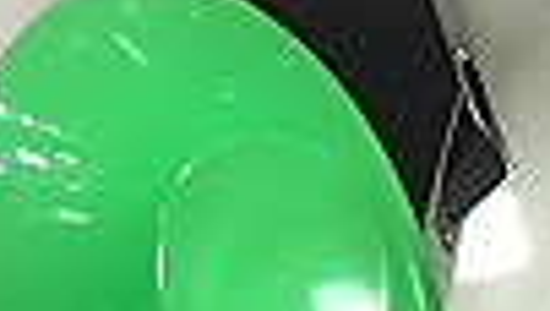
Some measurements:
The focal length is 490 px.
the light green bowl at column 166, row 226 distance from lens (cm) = 19.7
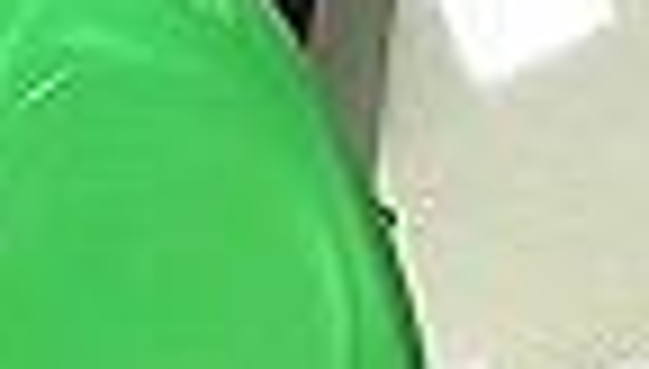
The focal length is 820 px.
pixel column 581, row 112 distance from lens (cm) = 77.6
